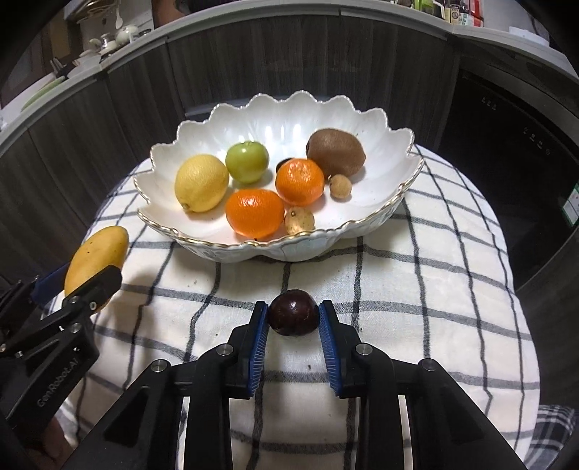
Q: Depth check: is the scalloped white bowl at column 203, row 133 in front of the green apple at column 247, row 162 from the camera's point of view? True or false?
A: False.
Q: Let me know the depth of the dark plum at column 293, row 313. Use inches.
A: ~4.3 in.
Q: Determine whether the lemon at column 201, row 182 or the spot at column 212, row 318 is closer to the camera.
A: The spot at column 212, row 318.
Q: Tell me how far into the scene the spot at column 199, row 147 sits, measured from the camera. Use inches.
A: ~10.1 in.
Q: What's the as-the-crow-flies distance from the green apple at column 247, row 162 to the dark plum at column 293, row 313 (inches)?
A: ~6.6 in.
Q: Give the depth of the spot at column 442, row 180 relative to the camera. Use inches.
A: ~9.9 in.
